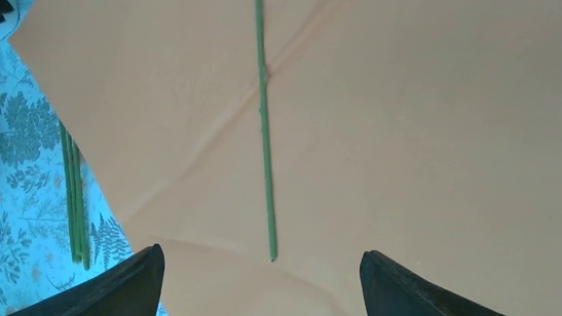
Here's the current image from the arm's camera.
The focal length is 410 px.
Input: Robot self-check: advance 10 cm in gripper direction; still short of the paper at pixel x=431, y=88?
(A) Yes
(B) No
Output: (A) Yes
Input: How far do the fingertips need to slide left or right to match up with the paper?
(A) 12 cm right
(B) 12 cm left
Output: (A) 12 cm right
